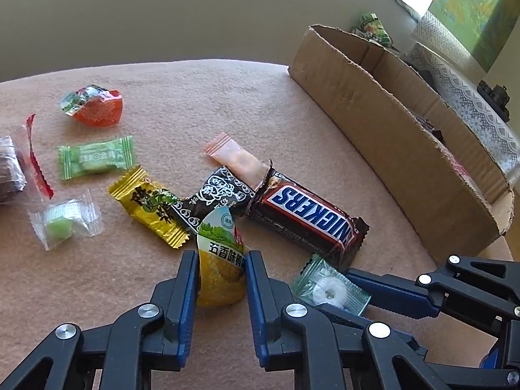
**If you rotated this photo by 180 degrees, would the pink sachet at pixel column 234, row 155 be the lower of the two, compared with the mint?
A) yes B) no**
A) yes

**Which one, the red jelly cup or the yellow snack packet at pixel column 221, row 275, is not the rightmost of the two?
A) the red jelly cup B) the yellow snack packet**
A) the red jelly cup

**If someone behind the camera can't find the pink sachet at pixel column 234, row 155, should I say check to the right or left of the red jelly cup?
A) left B) right**
B) right

**Which side of the yellow snack packet at pixel column 221, row 275, right or left in the camera view, faces away from the mint?
A) left B) right**
A) left

**Is pulling the black wrapper to the left in the photo a way to move it away from the mint?
A) yes B) no**
A) yes

